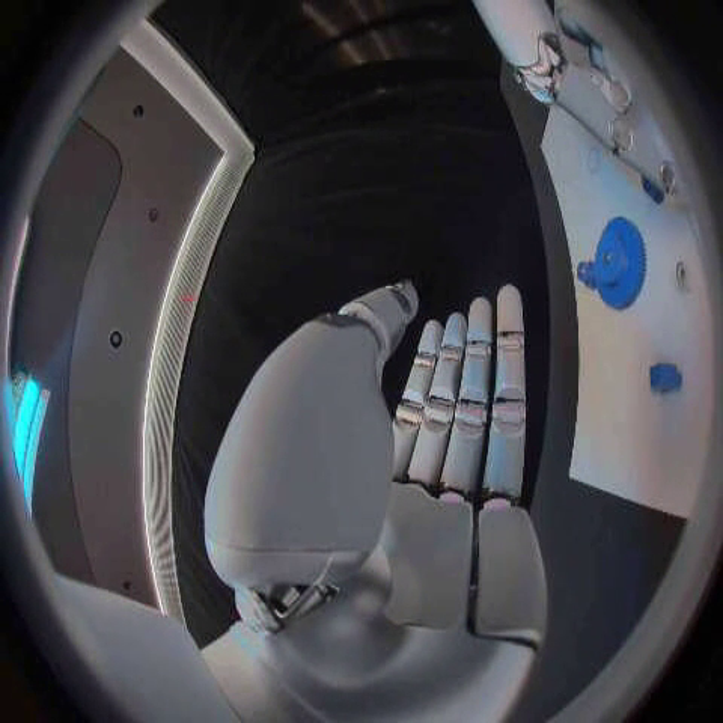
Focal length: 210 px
**Question:** Judging by depth only, is the surface at (246, 152) nearer to the viewer than the surface at (241, 305)? Write 1 for yes and 0 for no.
**Answer:** 0

**Question:** depth check: the surface at (282, 247) beyond the surface at (222, 283)? Write 1 for yes and 0 for no.
**Answer:** 0

**Question:** Work out how far the surface at (207, 393) is from the camera's viewpoint. Reply in plain English.
**Answer:** Somewhere near 766 mm.

**Question:** Any idea how far the surface at (235, 372) is from the surface at (241, 305)? Reply in plain English.
**Answer:** I get 226 mm.

**Question:** Depth of the surface at (235, 372) from the viewer? Reply in plain English.
**Answer:** Roughly 699 mm.

**Question:** What depth does the camera see the surface at (219, 411) at? Reply in plain English.
**Answer:** Depth: 716 mm.

